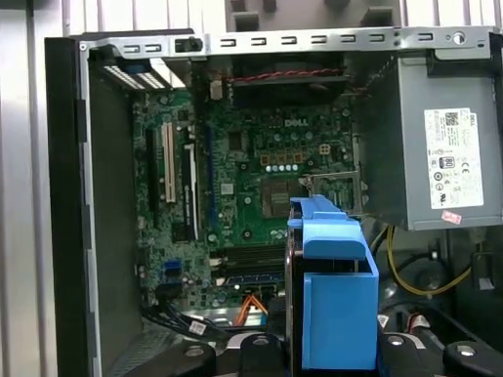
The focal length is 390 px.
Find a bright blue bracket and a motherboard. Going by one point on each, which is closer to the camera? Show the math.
Bright blue bracket: pixel (340, 315), depth ≈ 10.7 cm
Motherboard: pixel (221, 169), depth ≈ 43.1 cm
Depths: 10.7 < 43.1
Closer: bright blue bracket
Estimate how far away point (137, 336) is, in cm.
40.2
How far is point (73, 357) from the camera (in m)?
0.264
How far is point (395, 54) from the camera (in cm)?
30.2
